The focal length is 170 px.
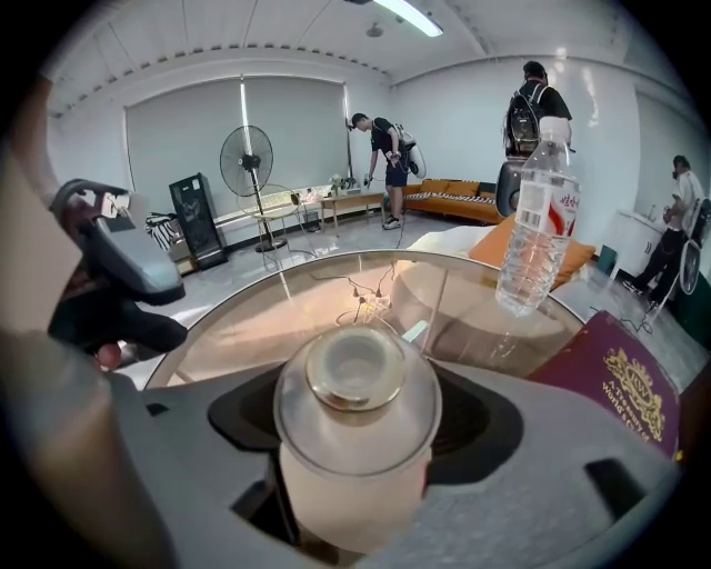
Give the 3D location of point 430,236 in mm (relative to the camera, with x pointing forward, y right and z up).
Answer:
(1028, 475, 291)

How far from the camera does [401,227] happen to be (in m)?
2.266

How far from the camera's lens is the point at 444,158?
2421 mm

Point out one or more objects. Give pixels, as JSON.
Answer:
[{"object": "container", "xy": [357, 400]}, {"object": "water bottle", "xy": [539, 210]}]

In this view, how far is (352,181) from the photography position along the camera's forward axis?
2892 millimetres

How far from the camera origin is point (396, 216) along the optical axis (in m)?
2.211

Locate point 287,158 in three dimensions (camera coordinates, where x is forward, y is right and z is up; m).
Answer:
(2.229, -1.132, 1.965)

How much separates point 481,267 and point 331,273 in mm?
316

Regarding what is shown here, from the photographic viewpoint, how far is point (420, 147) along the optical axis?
2.659 metres

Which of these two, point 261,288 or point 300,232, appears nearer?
point 261,288

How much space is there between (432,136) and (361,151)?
4.487 feet

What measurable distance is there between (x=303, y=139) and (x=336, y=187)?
1159 mm

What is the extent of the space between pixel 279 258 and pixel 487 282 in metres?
1.791

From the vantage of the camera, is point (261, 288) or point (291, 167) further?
point (291, 167)

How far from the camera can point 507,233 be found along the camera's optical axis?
680 millimetres

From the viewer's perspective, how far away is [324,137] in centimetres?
240.2

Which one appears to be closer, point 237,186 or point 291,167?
point 237,186

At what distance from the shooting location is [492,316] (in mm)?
277
